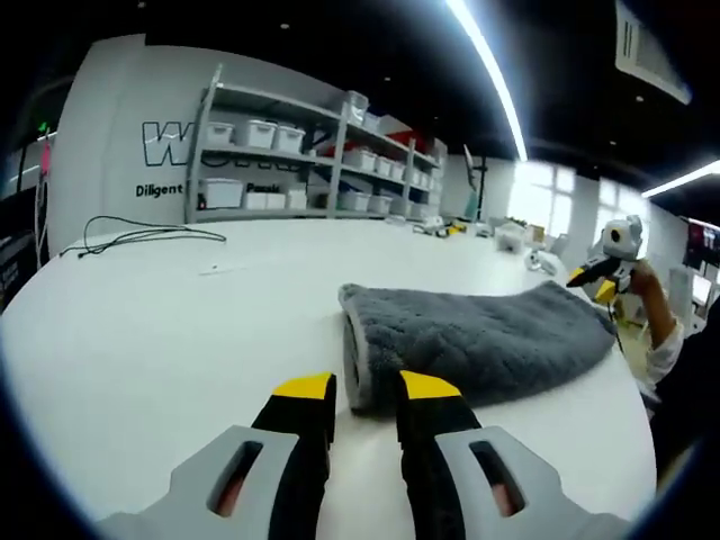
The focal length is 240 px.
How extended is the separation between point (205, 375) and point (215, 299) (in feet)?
0.44

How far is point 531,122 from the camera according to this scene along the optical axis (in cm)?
313.4

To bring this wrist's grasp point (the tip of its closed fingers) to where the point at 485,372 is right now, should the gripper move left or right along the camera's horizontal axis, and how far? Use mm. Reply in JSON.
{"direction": "right", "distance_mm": 88}

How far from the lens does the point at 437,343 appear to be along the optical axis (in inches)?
5.82

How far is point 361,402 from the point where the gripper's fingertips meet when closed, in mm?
35

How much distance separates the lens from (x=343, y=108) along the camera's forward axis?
2.37 metres

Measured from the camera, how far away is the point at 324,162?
248.1 centimetres

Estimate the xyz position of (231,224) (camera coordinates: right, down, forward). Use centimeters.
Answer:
(-50.1, -16.5, 78.4)

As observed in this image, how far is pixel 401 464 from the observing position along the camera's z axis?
0.293ft

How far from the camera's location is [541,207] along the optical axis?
15.486 ft

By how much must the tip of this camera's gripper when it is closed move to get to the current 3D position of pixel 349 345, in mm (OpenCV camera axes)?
(-11, 15, 71)

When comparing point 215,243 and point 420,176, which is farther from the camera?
point 420,176

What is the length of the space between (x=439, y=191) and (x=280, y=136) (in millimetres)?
4228

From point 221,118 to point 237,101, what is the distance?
36.1cm

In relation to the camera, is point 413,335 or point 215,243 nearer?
point 413,335

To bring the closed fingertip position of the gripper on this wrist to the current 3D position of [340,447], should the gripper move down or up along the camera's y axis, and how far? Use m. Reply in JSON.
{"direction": "down", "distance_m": 0.049}

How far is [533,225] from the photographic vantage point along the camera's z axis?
322.2 centimetres

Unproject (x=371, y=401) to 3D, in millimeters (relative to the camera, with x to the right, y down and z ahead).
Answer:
(4, 83, 132)

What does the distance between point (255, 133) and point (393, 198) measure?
9.732 ft

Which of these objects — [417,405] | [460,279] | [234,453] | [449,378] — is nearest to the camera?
[234,453]

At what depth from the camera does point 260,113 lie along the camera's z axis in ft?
7.25

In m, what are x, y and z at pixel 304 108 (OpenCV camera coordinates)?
(-0.652, -1.721, 2.090)

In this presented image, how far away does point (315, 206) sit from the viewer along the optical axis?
3330 millimetres

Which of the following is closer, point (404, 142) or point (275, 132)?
point (275, 132)

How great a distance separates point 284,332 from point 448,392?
0.17m

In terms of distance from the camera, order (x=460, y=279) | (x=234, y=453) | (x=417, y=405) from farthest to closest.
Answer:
(x=460, y=279), (x=417, y=405), (x=234, y=453)

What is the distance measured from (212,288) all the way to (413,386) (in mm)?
287
